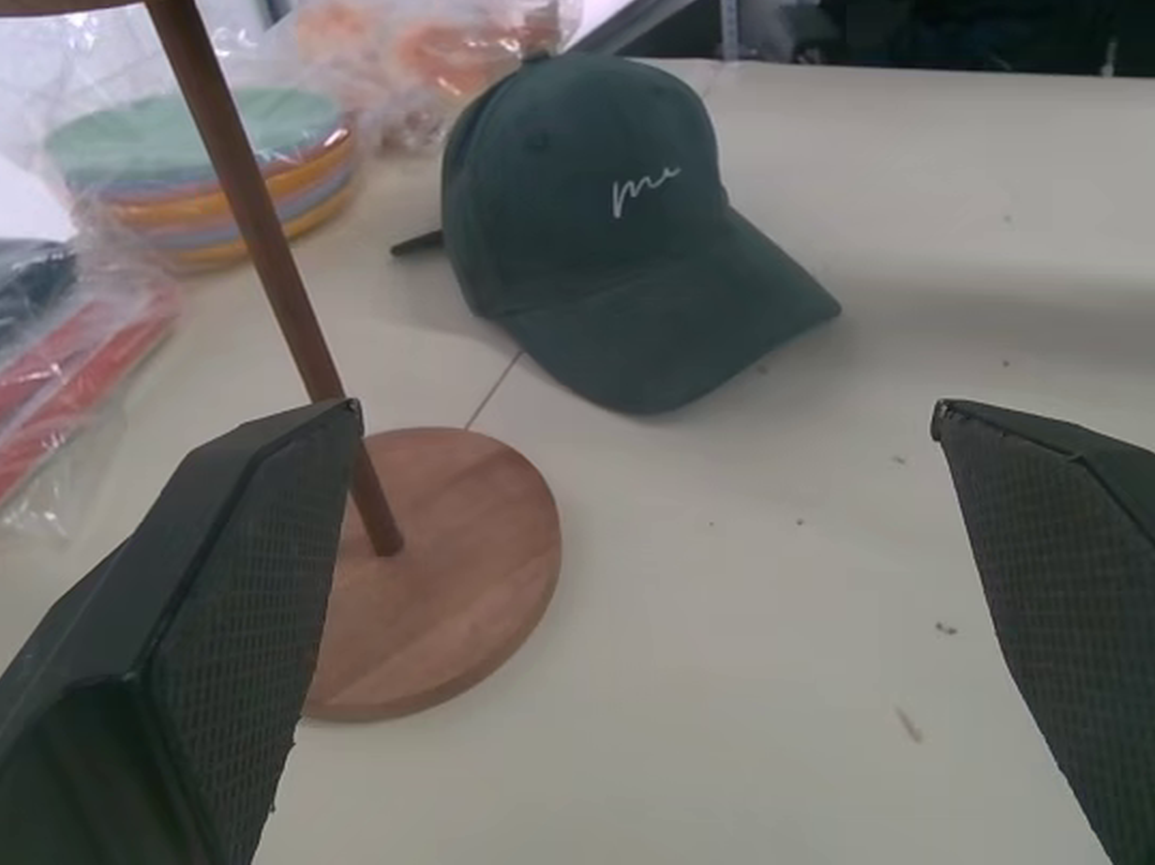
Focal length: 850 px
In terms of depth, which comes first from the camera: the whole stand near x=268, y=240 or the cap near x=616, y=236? whole stand
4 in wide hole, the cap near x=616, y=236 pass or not No.
